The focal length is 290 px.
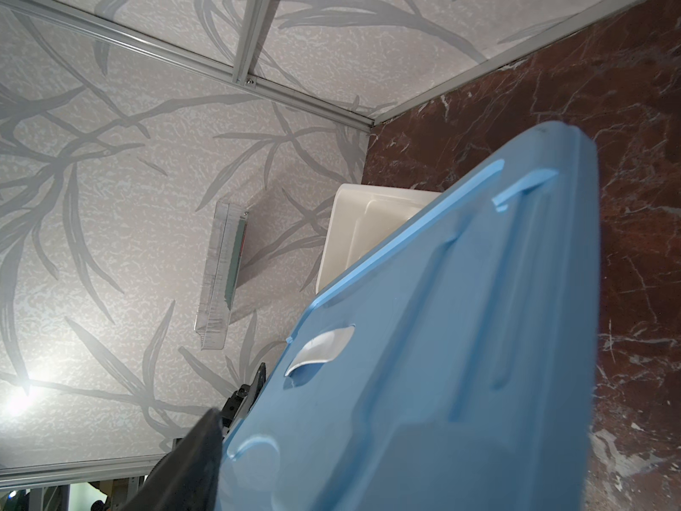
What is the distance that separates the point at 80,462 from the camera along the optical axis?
0.717 m

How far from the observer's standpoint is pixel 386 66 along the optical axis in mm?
621

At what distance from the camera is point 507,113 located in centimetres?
47.9

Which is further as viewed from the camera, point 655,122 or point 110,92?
point 110,92

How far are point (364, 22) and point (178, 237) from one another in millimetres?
627

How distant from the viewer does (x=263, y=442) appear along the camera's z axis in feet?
0.565

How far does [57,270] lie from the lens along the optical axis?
2.085 feet

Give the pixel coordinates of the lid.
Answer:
(447, 354)

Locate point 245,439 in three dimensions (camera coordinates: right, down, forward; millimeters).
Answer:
(-26, 47, 76)

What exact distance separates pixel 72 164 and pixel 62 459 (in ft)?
2.386

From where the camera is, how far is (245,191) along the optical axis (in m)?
0.794

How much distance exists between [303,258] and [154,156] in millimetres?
476

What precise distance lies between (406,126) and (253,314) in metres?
0.643

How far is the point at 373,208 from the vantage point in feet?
2.075

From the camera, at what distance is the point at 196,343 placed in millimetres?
800

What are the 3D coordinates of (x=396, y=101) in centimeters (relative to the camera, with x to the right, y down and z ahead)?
(14.1, -37.2, 76.7)

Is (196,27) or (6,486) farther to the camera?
(6,486)

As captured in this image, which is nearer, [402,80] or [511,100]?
[511,100]
